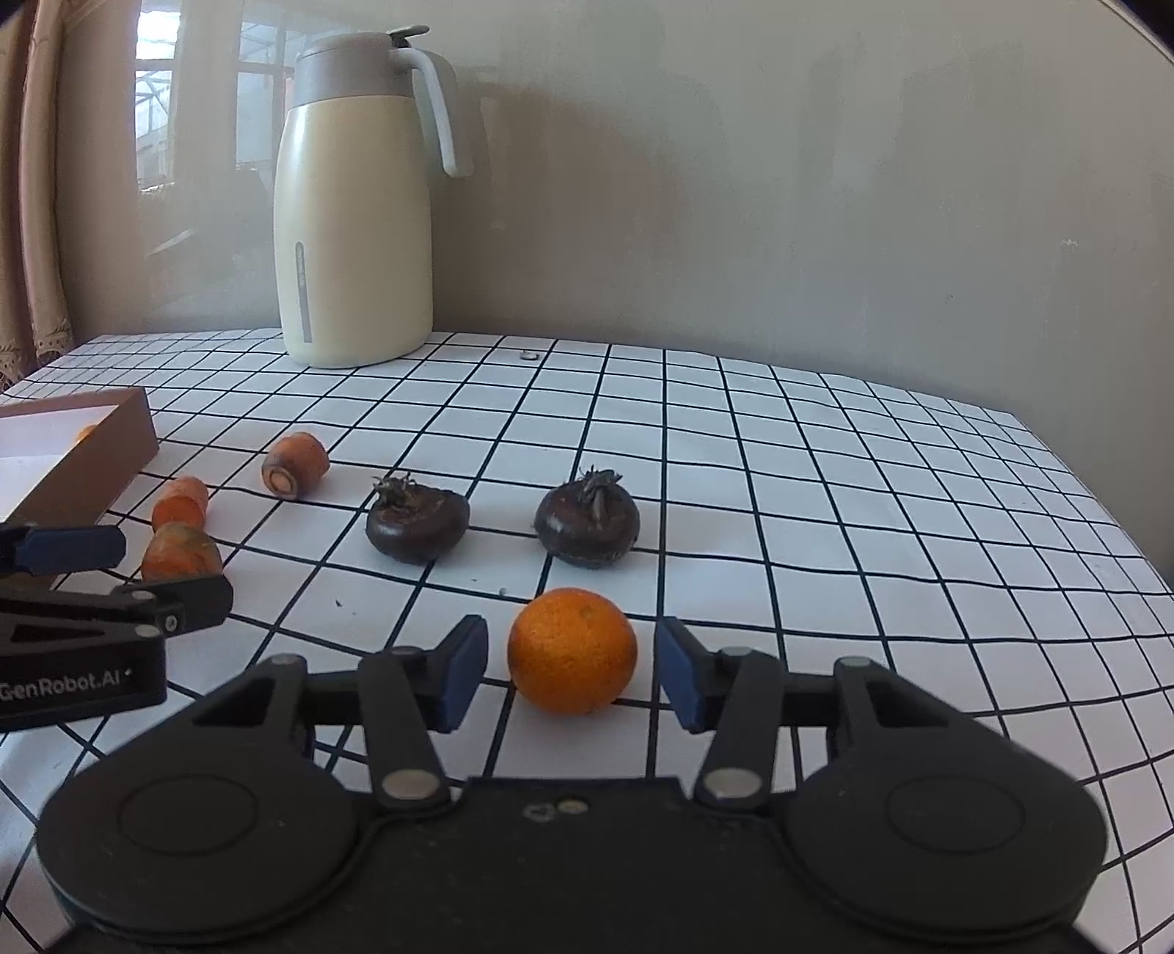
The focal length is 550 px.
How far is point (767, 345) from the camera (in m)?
0.465
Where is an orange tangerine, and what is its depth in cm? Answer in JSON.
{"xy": [573, 649], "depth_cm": 14.9}
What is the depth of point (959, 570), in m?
0.227
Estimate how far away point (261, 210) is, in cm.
45.3
